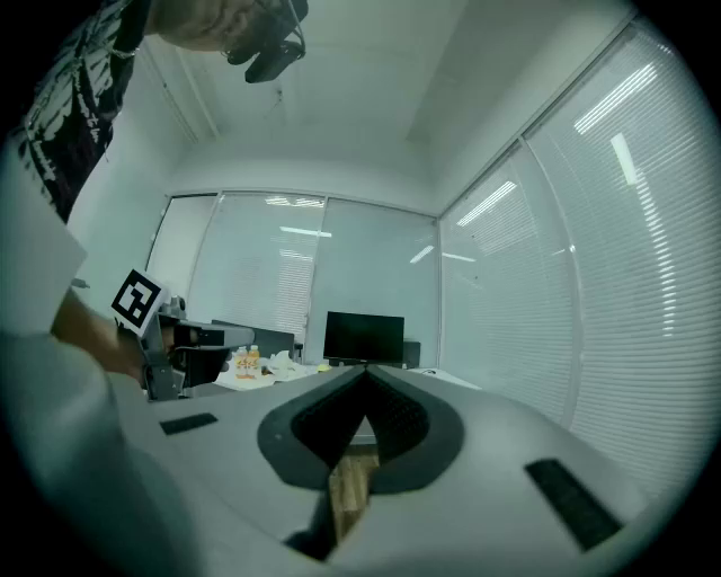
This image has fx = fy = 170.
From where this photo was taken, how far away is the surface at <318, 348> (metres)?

The camera is 1.381 metres from the surface at <318, 348>.

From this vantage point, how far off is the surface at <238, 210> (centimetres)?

Maybe 152.2 centimetres.

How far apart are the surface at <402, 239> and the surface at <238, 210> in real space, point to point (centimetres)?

roughly 181.7 centimetres

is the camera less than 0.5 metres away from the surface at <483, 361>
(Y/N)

N

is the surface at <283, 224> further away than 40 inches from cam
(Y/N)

Y

